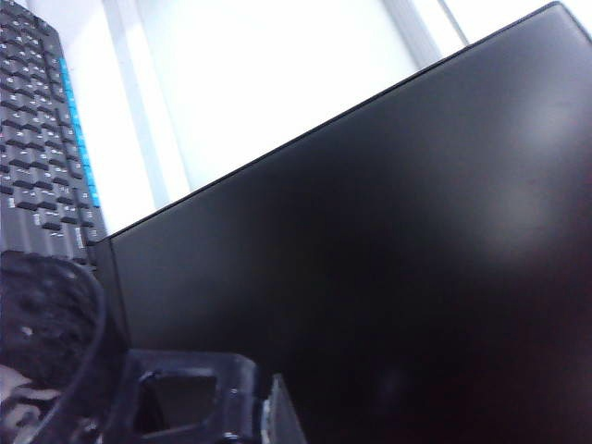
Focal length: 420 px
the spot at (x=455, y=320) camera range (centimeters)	20.0
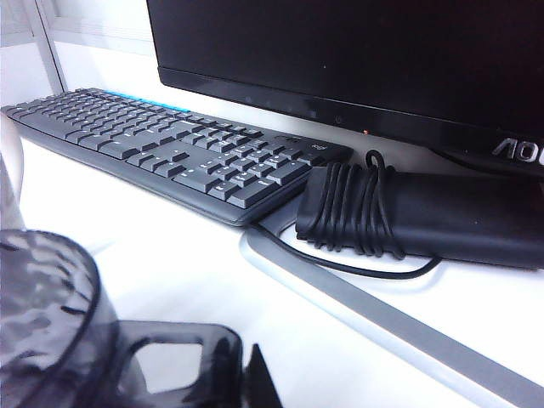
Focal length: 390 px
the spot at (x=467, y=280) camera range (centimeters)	22.3
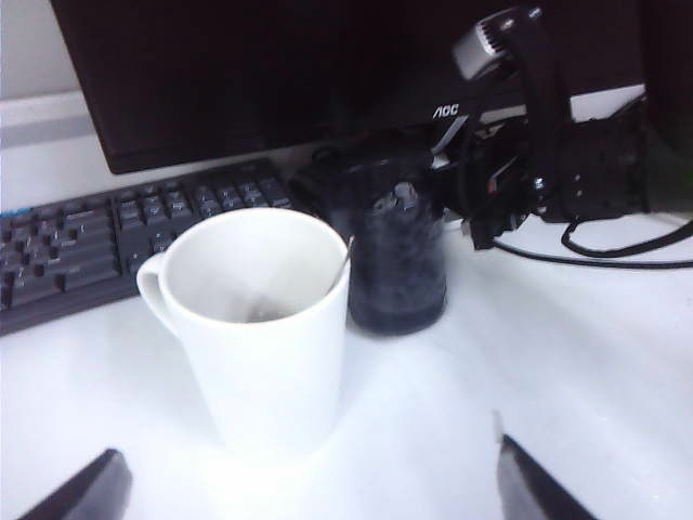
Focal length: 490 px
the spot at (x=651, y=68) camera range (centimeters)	22.9
